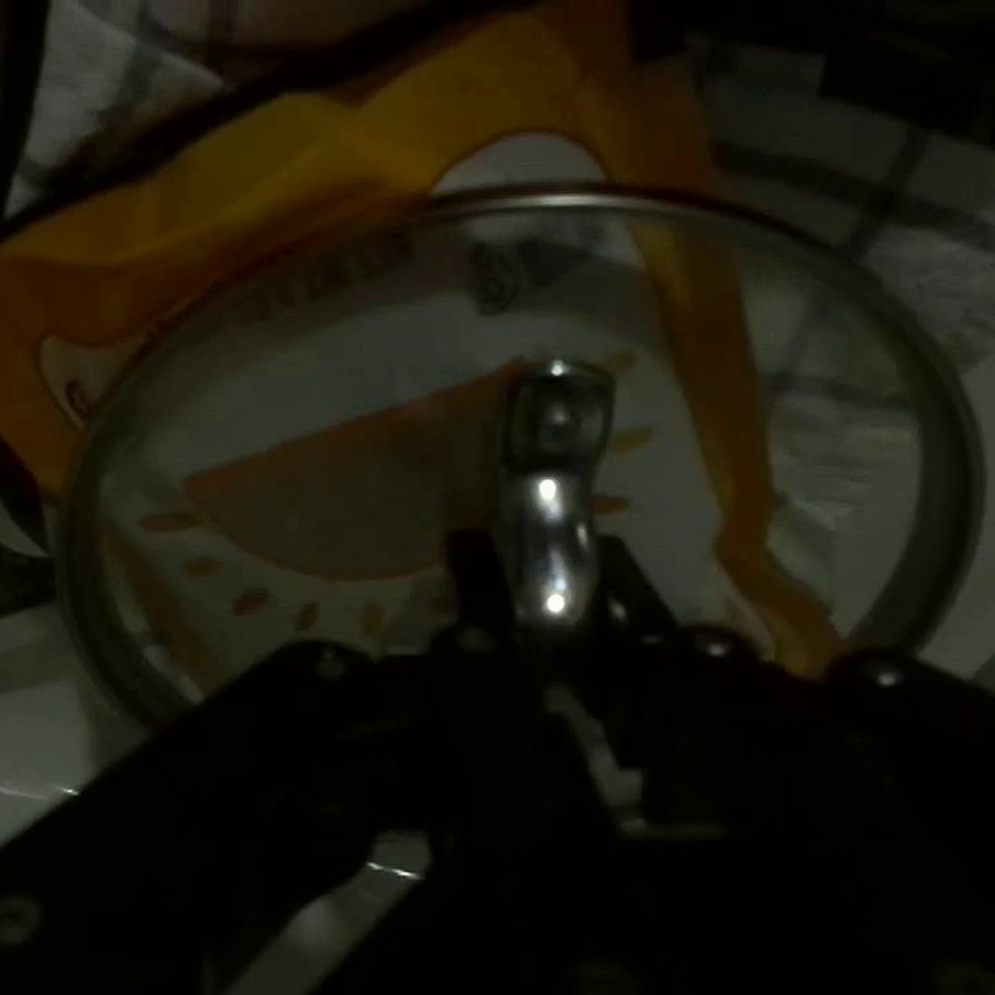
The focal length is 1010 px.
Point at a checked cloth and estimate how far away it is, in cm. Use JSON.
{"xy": [965, 235], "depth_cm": 17.5}
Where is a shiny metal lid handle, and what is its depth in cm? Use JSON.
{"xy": [550, 513], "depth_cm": 16.0}
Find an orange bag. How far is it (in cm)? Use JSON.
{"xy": [274, 159], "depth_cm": 15.1}
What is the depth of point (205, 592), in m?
0.198
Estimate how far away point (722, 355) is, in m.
0.166
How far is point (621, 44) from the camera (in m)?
0.145
